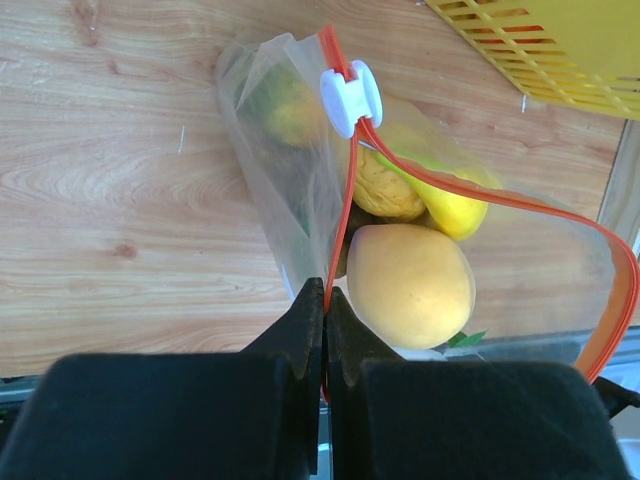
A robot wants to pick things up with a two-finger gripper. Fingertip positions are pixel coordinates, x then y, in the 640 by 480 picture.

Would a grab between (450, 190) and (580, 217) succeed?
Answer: Yes

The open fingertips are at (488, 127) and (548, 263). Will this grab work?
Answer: No

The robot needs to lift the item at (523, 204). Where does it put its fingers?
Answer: [[455, 177], [576, 225]]

